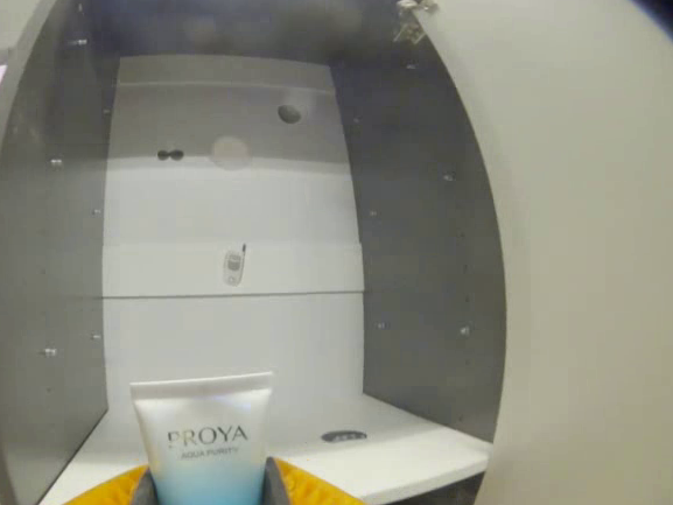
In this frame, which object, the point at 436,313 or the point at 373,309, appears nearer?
the point at 436,313

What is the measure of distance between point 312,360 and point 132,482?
1.342 feet

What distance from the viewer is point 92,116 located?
343 millimetres

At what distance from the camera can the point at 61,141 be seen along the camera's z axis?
0.241m

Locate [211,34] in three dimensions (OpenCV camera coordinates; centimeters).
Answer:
(-16.1, -40.8, 48.6)

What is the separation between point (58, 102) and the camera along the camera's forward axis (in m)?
0.225

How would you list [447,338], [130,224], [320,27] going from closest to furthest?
[447,338], [130,224], [320,27]

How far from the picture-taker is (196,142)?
50.7 cm

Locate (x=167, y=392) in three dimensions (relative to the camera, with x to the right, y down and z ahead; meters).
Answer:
(-0.053, 0.053, 0.105)

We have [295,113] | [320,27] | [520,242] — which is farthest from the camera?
[295,113]

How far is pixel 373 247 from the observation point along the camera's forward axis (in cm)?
52.7

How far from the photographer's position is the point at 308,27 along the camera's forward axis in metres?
0.494

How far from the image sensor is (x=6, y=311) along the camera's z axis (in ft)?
0.469

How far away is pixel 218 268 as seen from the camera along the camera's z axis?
47.1 cm

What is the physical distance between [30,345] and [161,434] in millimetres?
154

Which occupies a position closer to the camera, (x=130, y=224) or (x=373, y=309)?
(x=130, y=224)

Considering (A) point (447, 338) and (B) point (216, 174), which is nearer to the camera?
(A) point (447, 338)

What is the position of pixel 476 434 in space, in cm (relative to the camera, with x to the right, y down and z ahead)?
(14.9, 18.2, 30.0)

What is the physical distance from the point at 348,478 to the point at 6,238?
11.96 inches

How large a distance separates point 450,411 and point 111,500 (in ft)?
1.119

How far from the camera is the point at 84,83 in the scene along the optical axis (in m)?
0.296

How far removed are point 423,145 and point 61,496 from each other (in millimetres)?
502

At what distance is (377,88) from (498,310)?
37.3 centimetres
